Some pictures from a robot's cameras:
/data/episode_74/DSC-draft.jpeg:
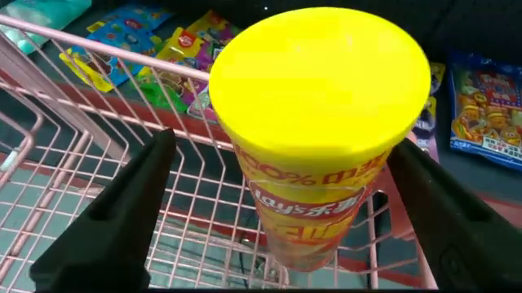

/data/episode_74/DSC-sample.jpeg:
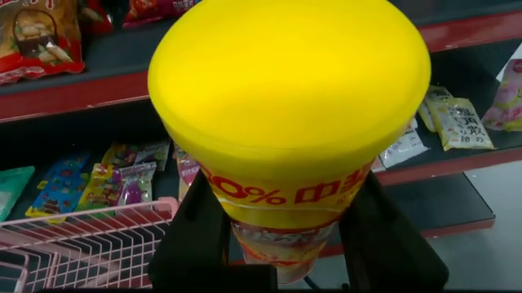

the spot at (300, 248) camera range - 9.3 cm
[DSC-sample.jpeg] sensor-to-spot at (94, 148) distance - 88.4 cm
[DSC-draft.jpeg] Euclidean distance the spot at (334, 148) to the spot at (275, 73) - 3.3 cm
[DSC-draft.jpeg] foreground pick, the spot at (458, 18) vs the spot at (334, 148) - The spot at (334, 148)
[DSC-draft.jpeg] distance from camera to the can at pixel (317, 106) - 8.2 cm
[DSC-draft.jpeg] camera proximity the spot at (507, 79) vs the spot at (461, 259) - The spot at (461, 259)
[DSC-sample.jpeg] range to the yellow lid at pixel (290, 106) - 5.3 cm
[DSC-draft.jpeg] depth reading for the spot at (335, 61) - 8.8 cm
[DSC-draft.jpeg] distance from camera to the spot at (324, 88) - 8.4 cm
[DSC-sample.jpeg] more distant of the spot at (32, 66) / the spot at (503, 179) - The spot at (503, 179)
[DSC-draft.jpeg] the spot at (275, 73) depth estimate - 8.9 cm
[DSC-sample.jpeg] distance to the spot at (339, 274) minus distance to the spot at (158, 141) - 16.9 cm
